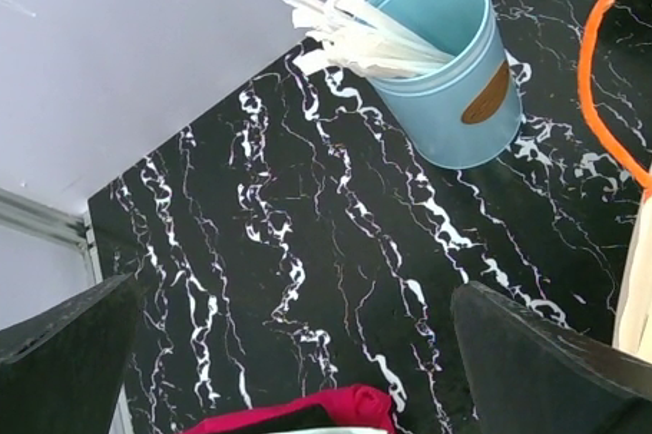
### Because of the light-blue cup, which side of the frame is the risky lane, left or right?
right

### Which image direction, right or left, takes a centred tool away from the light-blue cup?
left

